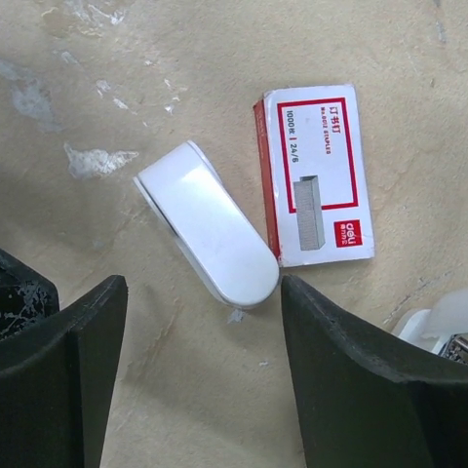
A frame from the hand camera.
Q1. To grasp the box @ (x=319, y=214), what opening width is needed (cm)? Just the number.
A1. 3.9

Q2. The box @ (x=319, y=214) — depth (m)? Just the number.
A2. 0.161

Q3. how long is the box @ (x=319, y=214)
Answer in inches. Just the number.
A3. 2.7

